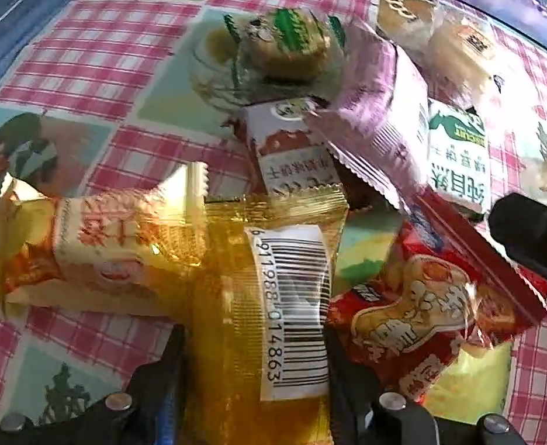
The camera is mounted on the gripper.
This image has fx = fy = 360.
### I'm trying to tell which is farther from the camera, point (475, 161) or the yellow snack packet located at (270, 338).
Point (475, 161).

### I'm trying to tell which is farther from the camera, the red peanut packet located at (416, 315) or the orange-white packet located at (101, 257).
The orange-white packet.

### I'm trying to tell which is farther from the camera, point (187, 151) or point (49, 376).
Point (187, 151).

